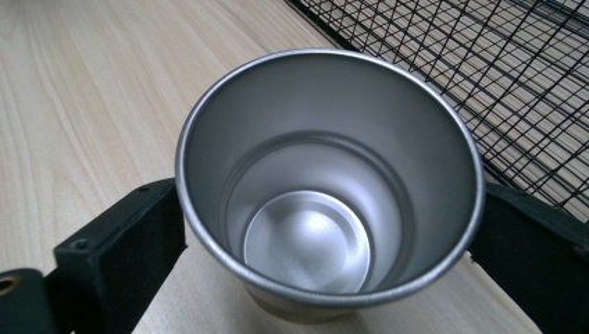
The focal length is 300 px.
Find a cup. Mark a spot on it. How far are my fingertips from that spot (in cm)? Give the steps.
Where the fingertips would meet: pixel (317, 184), depth ≈ 11.2 cm
Cup: pixel (327, 209), depth ≈ 14.2 cm
Forward = object depth − fingertip depth = 14.2 − 11.2 = 3.0 cm
Right of the fingertips ≈ 0.7 cm
Down from the fingertips ≈ 1.3 cm
Straight-line distance = √(forward² + right² + down²) = √(3.0² + 0.7² + 1.3²) = 3.3 cm
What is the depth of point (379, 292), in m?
0.059
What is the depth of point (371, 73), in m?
0.100
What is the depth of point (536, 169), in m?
0.178
